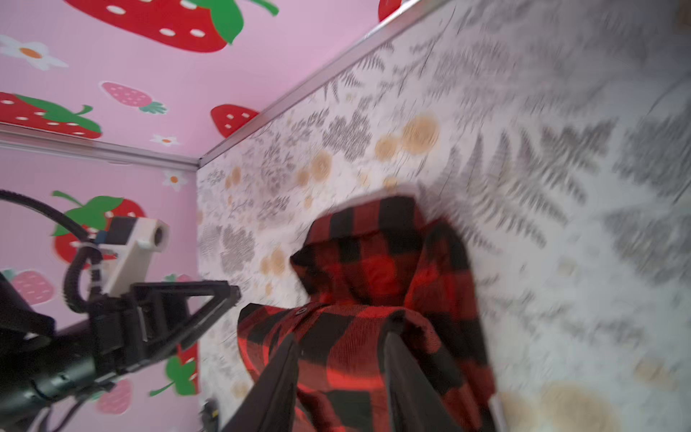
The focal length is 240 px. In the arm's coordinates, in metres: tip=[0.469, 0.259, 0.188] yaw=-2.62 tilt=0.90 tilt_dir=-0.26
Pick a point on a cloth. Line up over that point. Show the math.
Cloth: at (382, 269)
Spot straight below the gripper: (456, 290)
Offset right in the picture ≈ -0.071 m
Offset up in the picture ≈ 0.012 m
Picture right, in the arm's axes = (cos(yaw), sin(yaw)) = (cos(-2.62), sin(-2.62)) = (-0.867, -0.498)
Picture up, in the arm's axes = (-sin(yaw), cos(yaw)) = (0.498, -0.867)
Move = offset right · picture right + offset up · picture up = -0.071 · (-0.867, -0.498) + 0.012 · (0.498, -0.867) = (0.068, 0.025) m
Target = tip + move = (0.469, 0.259) + (0.068, 0.025) = (0.537, 0.284) m
Length of the move = √(0.068² + 0.025²) = 0.072 m
Lined up to begin with (within 0.02 m)? 0.072 ≥ 0.02, so no
